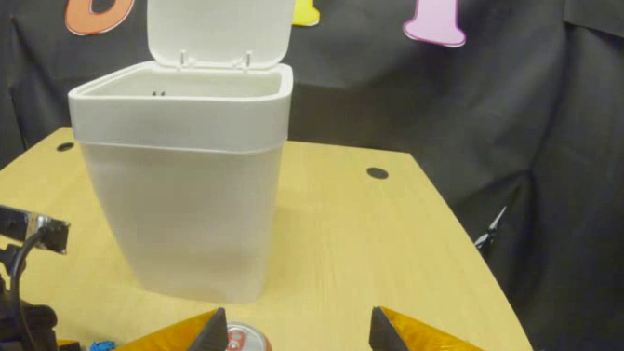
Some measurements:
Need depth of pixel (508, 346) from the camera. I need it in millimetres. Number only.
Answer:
285
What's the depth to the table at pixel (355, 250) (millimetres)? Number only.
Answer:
461
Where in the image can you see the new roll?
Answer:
No new roll in this image
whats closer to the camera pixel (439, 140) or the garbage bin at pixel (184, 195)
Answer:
garbage bin at pixel (184, 195)
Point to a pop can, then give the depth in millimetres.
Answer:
(245, 348), 201 mm
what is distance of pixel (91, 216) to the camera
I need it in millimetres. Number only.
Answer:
418
